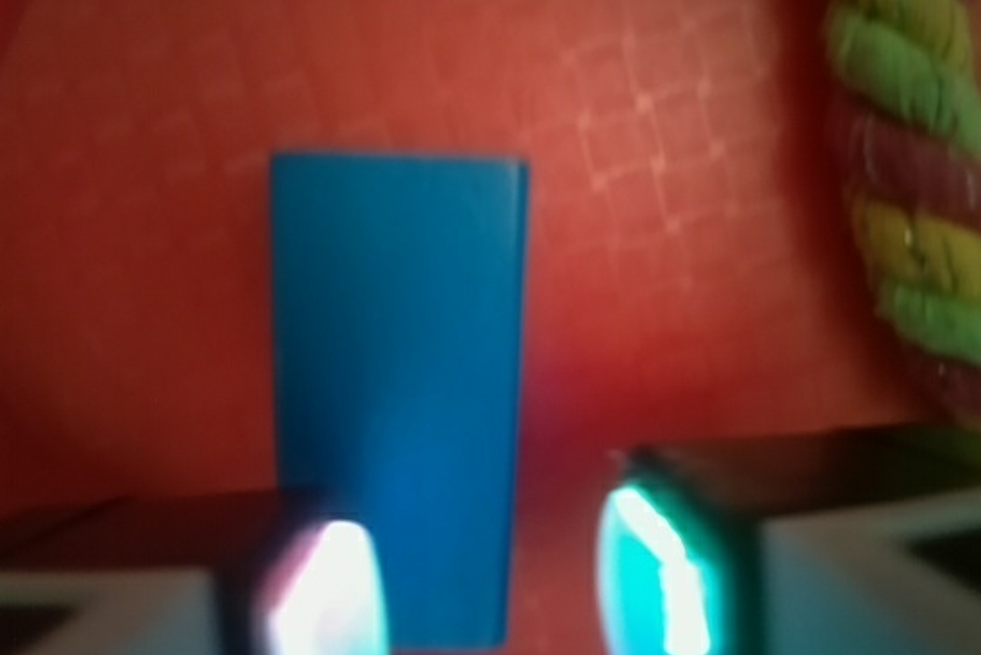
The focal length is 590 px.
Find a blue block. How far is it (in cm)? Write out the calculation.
Pixel: (398, 250)
Opposite edges: (385, 594), (401, 155)
Span in the image = sqrt((401 - 385)^2 + (594 - 155)^2) = 439 px
Physical span: about 5.6 cm
Depth = focal length * physical span / span in the image = 590 * 5.6 / 439 = 7.5 cm
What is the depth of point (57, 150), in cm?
7.8
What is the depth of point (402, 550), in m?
0.075
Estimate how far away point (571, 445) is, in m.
0.085
